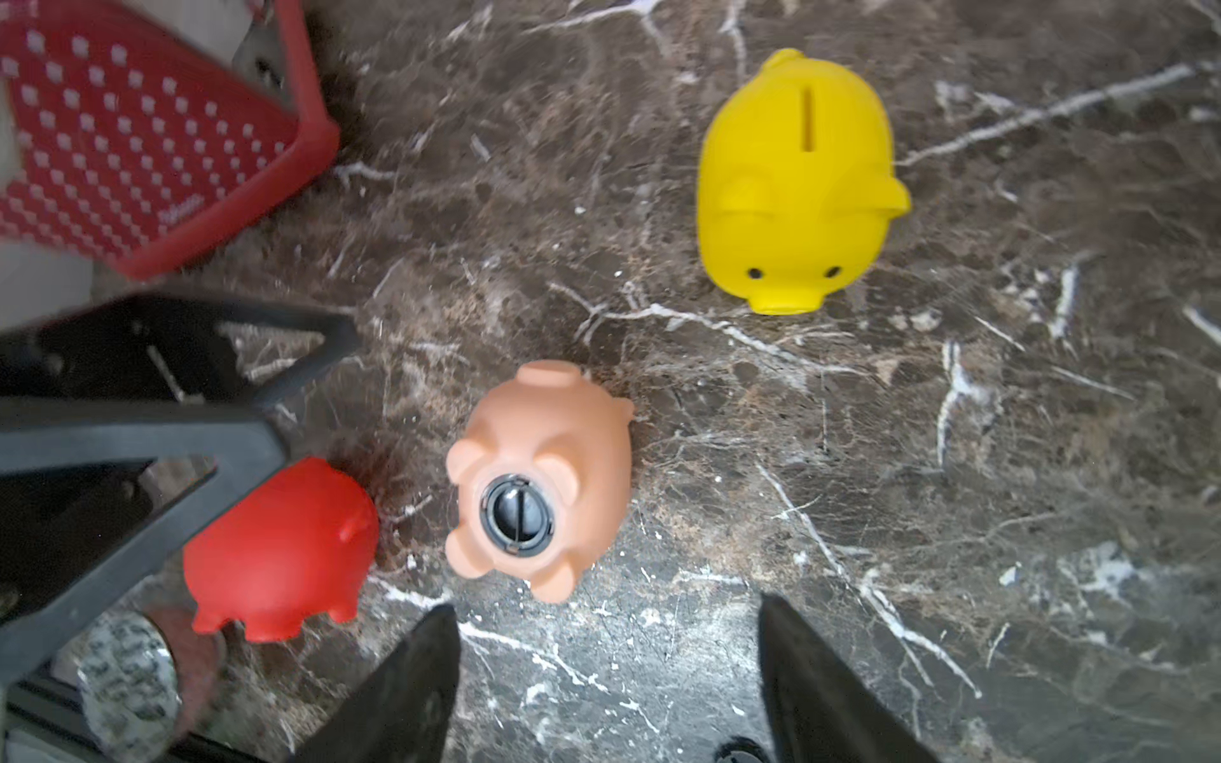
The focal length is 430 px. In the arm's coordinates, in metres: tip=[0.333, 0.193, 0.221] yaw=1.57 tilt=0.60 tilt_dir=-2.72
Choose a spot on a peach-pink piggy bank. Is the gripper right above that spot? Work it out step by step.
Peach-pink piggy bank: pixel (540, 462)
Where the gripper would land: (691, 482)
Offset right in the picture ≈ -0.066 m
Offset up in the picture ≈ 0.021 m
Picture right, in the arm's axes = (cos(yaw), sin(yaw)) = (cos(1.57), sin(1.57)) = (0.001, 1.000)
Picture up, in the arm's axes = (-sin(yaw), cos(yaw)) = (-1.000, 0.001)
Move = offset right × picture right + offset up × picture up = -0.066 × (0.001, 1.000) + 0.021 × (-1.000, 0.001) = (-0.021, -0.066) m
New position = tip + move = (0.333, 0.193) + (-0.021, -0.066) = (0.312, 0.127) m
Length of the move = √((-0.021)² + (-0.066)²) = 0.069 m
Lined up (within 0.02 m)? 0.069 ≥ 0.02, so no
